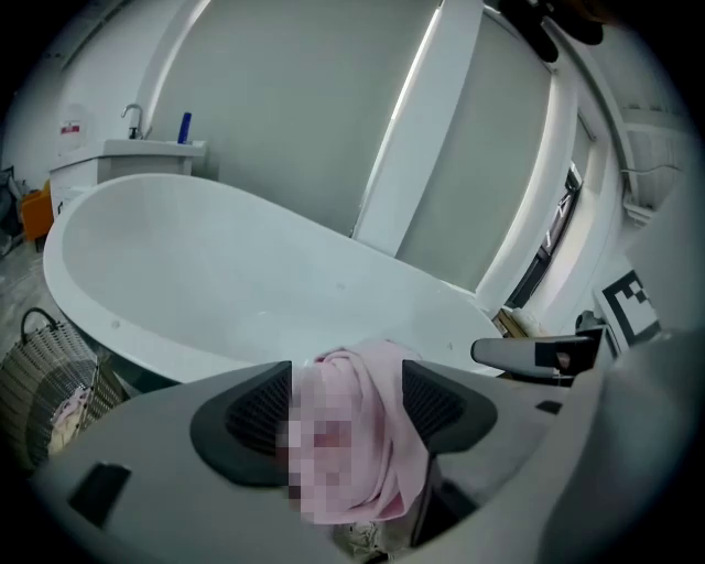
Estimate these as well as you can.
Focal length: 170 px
What depth does the camera see the spot at (x=328, y=148) at, in centimeters? Number only. 65.8
Straight-line distance, the spot at (x=270, y=141) to the spot at (x=227, y=291), in centimeters? Number only. 73.5
What is the direct line distance between the spot at (x=304, y=143) and the spot at (x=354, y=300), in centimeters? Number only. 79.2
Which is nearest the camera out of the spot at (x=459, y=252) and the spot at (x=270, y=141)? spot at (x=270, y=141)
What's the as-the-crow-flies distance from the spot at (x=459, y=252) to the spot at (x=402, y=181), in centimeters? Number only. 61.6
Depth check: which is nearer the camera, the spot at (x=354, y=300) or the spot at (x=402, y=181)? spot at (x=402, y=181)
How far into the scene is the spot at (x=304, y=143), counting from the camera, in centimeters? Number only. 64.1
